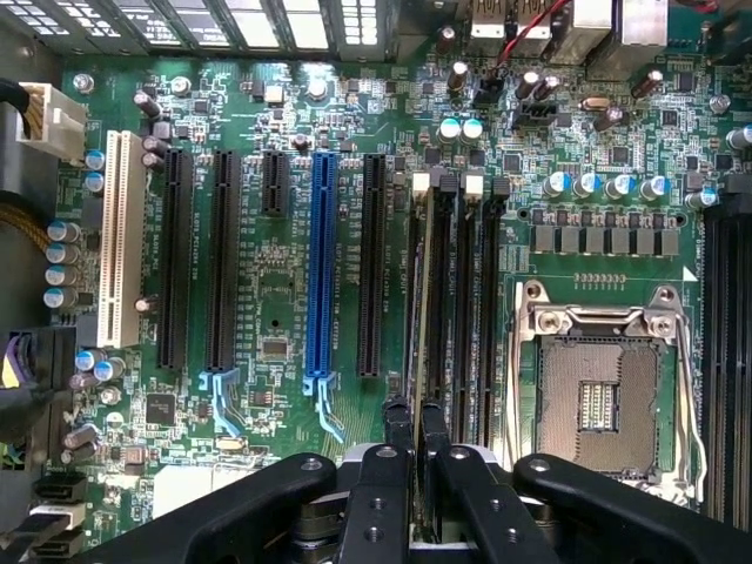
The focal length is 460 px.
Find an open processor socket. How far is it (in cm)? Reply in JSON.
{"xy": [599, 400], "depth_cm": 19.0}
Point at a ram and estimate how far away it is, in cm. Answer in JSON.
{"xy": [414, 294], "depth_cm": 19.2}
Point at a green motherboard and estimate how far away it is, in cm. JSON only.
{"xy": [270, 306], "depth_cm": 19.4}
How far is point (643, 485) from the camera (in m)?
0.19
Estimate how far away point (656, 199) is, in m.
0.19
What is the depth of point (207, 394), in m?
0.19
